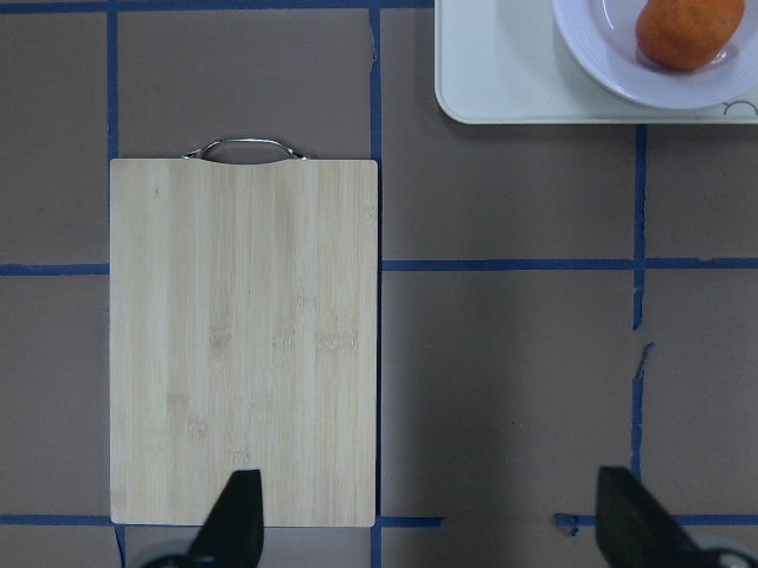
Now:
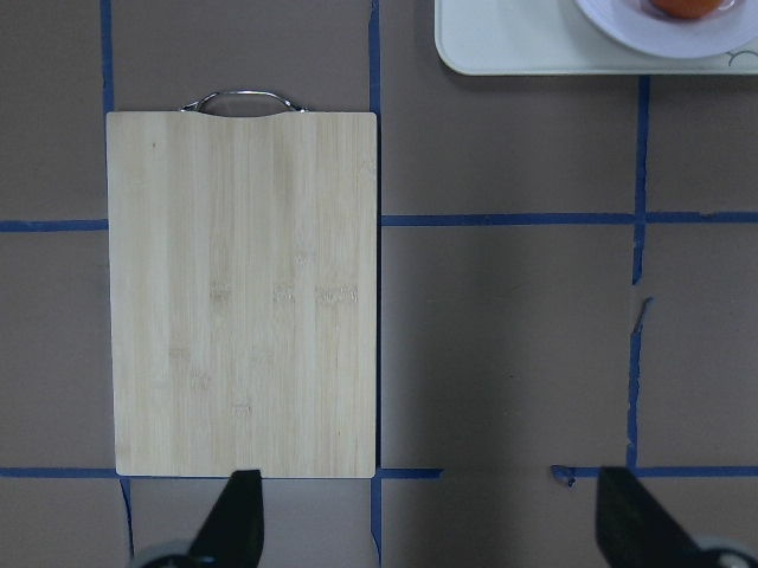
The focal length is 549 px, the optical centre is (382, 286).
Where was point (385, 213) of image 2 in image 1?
[386, 258]
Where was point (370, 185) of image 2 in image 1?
[370, 231]
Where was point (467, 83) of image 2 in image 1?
[466, 131]
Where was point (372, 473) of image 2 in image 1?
[372, 522]
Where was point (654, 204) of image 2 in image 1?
[653, 250]
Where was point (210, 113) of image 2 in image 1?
[213, 160]
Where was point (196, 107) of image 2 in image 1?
[199, 154]
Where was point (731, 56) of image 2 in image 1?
[726, 106]
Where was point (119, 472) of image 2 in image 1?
[113, 520]
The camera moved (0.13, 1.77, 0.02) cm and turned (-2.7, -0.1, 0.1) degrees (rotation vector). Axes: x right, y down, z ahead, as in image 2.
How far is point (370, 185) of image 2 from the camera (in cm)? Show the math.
Same point in image 1: (370, 231)
Lens distortion: small
Without the rotation = (370, 231) rotated by (2.7, 0.1, -0.1) degrees = (371, 205)
Disparity in y = 205 − 185 = 20 px
Pixels from centre = 205 − 286 = -81 px
Depth = (focal length × move down − pixels from centre × move ahead) / disparity = (549 × 1.77 − (-81) × 0.02) / 20 = (971.73 − (-1.62)) / 20 = 973.35 / 20 = 48.7 cm
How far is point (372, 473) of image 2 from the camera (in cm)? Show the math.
Same point in image 1: (372, 522)
Lens distortion: small
Without the rotation = (372, 522) rotated by (2.7, 0.1, -0.1) degrees = (374, 492)
Disparity in y = 492 − 473 = 19 px
Pixels from centre = 492 − 286 = 206 px
Depth = (focal length × move down − pixels from centre × move ahead) / disparity = (549 × 1.77 − 206 × 0.02) / 19 = (971.73 − 4.12) / 19 = 967.61 / 19 = 50.9 cm
